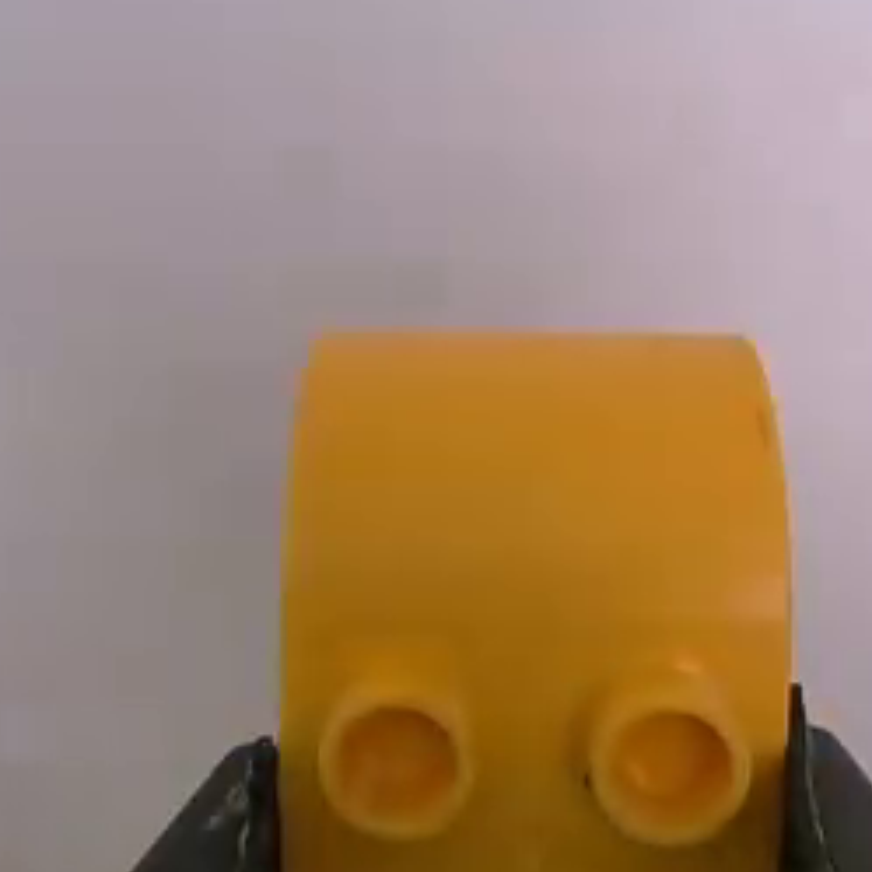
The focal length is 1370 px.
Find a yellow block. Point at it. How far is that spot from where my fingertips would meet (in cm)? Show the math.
Where the fingertips would meet: at (485, 821), depth: about 9.5 cm
Yellow block: at (537, 537), depth: about 8.2 cm
Ahead = object depth - fingertip depth = 8.2 - 9.5 = -1.3 cm
Right of the fingertips: about 0.3 cm
Down from the fingertips: about -2.2 cm
Straight-line distance = sqrt(ahead^2 + right^2 + down^2) = sqrt((-1.3)^2 + 0.3^2 + (-2.2)^2) = 2.6 cm
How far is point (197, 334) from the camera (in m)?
0.169
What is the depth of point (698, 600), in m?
0.082
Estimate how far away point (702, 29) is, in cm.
16.1
